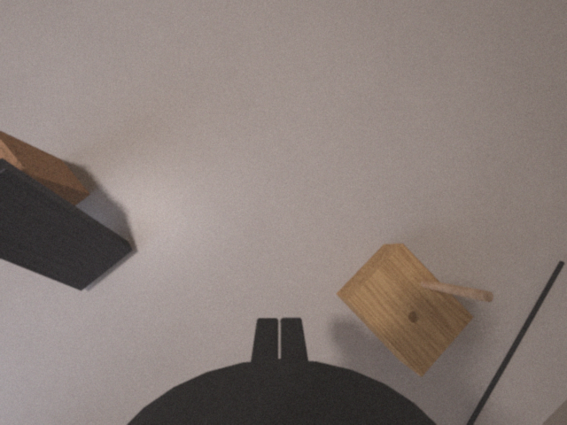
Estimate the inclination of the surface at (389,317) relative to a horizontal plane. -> about 0 deg
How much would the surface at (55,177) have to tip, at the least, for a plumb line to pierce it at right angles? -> about 90 deg
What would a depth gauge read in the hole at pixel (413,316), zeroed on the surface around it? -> about 0.004 m
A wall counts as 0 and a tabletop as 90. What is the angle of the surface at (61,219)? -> about 33 deg
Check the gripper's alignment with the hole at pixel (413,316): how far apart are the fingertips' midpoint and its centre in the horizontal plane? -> about 0.113 m
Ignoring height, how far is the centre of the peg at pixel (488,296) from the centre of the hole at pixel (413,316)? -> about 0.027 m
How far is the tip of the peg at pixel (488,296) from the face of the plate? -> about 0.069 m
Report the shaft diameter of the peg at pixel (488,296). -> about 0.006 m
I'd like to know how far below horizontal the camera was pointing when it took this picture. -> about 82 deg
